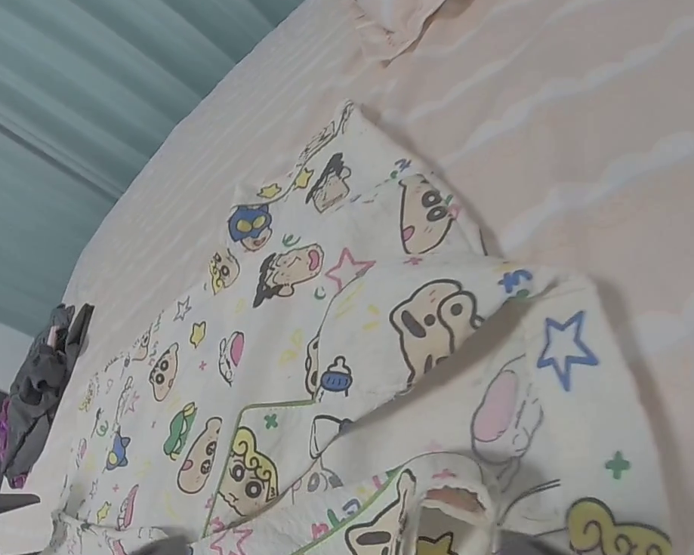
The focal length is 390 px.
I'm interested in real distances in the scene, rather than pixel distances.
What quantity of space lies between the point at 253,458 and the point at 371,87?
33.4 centimetres

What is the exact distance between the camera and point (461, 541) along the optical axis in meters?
0.121

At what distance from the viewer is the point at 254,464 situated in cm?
18.7

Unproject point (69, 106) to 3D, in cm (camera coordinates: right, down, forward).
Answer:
(-114.1, -75.8, 138.1)

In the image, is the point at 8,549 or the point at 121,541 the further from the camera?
the point at 8,549

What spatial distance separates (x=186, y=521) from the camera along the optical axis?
0.207 m

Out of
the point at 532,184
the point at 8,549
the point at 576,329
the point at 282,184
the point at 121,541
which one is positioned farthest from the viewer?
the point at 8,549

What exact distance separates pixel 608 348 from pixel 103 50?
178.2 cm

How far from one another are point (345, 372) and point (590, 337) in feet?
0.353

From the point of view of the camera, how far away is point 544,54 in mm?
233

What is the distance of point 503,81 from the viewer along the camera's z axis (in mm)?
249

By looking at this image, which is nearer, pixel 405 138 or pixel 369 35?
pixel 405 138

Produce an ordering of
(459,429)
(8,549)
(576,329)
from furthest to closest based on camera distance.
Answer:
(8,549)
(459,429)
(576,329)

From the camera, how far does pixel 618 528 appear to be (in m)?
0.085

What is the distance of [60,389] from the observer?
0.642 metres

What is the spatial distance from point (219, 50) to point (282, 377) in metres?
1.529

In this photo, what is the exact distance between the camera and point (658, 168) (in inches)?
5.89

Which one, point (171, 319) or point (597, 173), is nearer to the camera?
point (597, 173)

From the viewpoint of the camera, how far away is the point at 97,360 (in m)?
0.556

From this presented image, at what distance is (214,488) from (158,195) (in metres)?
0.797

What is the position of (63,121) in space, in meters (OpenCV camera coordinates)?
(-1.197, -0.713, 1.417)

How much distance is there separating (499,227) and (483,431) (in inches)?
3.93

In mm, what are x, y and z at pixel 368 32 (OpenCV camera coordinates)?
(27, -289, 432)
